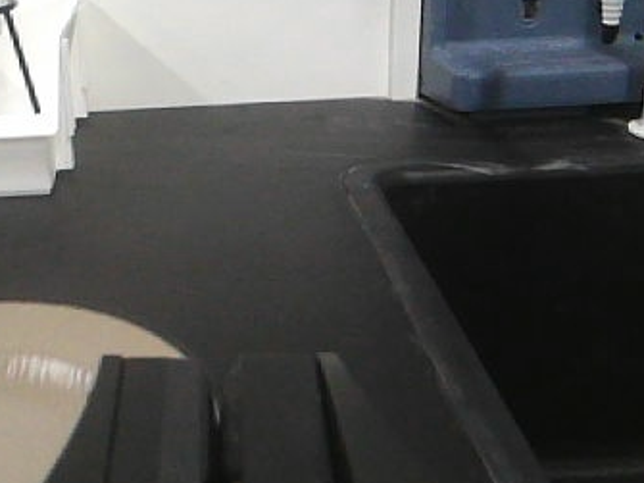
**Question:** Between the recessed black sink located at (627, 318) and point (22, 172), how far is it?
**Answer:** Close to 48.6 cm.

**Question:** Depth reading at point (272, 374)?
**Answer:** About 11.4 cm from the camera.

**Question:** Please determine whether the recessed black sink located at (627, 318) is closer to the camera than point (318, 474).
**Answer:** No.

**Question:** How much distance separates the camera from point (619, 462)?
**Answer:** The camera is 84.0 cm from point (619, 462).

**Question:** What's farther from the viewpoint: point (22, 172) or point (389, 126)?
**Answer:** Point (389, 126), by depth.

**Question:** Point (627, 435) — depth?
**Answer:** Somewhere near 84.1 cm.

